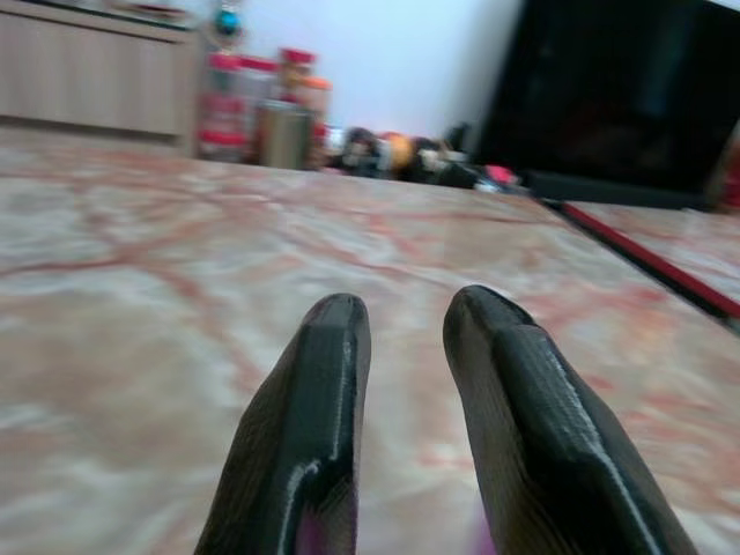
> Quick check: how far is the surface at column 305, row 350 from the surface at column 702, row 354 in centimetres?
54.9 centimeters
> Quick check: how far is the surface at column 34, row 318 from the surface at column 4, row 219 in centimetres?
19.3 centimeters
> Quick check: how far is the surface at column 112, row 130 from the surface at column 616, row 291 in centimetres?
86.0 centimeters
